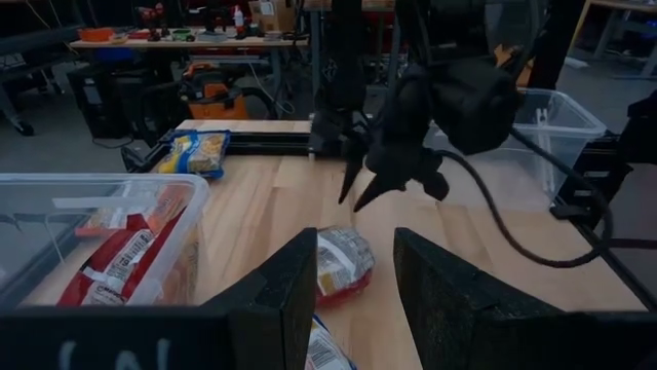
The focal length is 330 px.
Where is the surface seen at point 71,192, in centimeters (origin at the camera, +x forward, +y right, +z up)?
(34.2, -27.0, -0.5)

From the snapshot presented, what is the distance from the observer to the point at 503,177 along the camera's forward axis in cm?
49.9

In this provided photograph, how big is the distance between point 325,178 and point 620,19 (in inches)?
218.85

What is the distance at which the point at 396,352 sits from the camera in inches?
13.19

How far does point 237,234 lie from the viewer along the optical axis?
48.3cm

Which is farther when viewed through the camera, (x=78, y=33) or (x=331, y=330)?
(x=78, y=33)

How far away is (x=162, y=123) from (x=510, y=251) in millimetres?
2525

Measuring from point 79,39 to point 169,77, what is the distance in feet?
2.287

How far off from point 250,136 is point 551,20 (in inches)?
23.08

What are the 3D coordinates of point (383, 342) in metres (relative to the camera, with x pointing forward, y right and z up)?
(0.344, 0.055, -0.160)

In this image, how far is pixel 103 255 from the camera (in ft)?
0.896

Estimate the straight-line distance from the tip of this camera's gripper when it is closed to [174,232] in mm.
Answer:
203

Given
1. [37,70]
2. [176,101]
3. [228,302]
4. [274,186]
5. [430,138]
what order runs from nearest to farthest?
[228,302] < [430,138] < [274,186] < [176,101] < [37,70]

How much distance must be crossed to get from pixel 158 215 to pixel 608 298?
509 mm

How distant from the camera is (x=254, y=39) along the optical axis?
101.04 inches

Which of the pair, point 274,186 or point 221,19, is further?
point 221,19

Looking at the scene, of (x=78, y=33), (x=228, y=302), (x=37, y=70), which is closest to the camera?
(x=228, y=302)

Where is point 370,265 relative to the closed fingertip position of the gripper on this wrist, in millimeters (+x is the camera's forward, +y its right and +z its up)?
(271, 35, -69)

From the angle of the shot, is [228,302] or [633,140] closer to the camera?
[228,302]

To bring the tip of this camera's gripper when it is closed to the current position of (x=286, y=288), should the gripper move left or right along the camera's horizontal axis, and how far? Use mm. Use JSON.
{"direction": "left", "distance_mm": 19}

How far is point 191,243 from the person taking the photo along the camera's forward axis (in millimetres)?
307

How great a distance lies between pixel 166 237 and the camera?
11.04 inches

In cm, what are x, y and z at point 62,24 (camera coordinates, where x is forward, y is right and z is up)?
(328.0, -267.7, 163.3)

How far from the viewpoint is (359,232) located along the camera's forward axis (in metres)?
0.486

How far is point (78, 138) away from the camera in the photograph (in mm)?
2705

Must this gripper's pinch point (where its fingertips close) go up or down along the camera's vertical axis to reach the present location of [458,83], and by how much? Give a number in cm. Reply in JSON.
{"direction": "up", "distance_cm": 11.5}

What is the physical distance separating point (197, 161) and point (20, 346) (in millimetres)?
595
